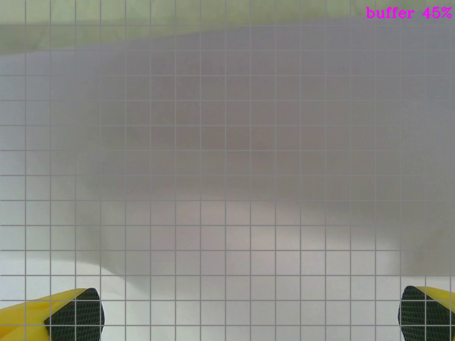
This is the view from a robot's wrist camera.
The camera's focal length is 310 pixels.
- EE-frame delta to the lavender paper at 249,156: 0 centimetres to the left, 4 centimetres up and 2 centimetres forward
